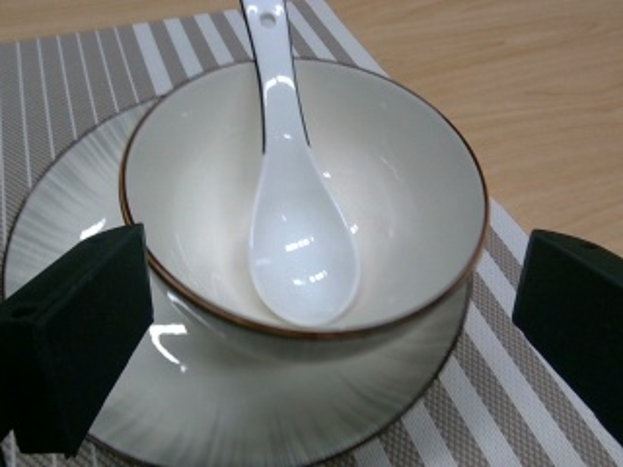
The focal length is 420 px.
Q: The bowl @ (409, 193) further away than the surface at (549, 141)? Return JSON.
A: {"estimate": false}
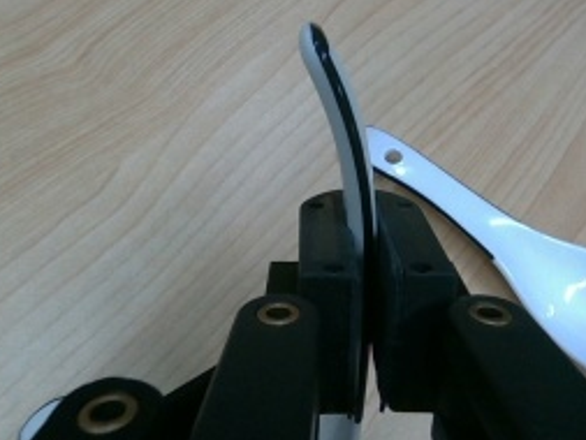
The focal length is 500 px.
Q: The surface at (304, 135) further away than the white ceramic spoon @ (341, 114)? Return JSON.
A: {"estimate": true}
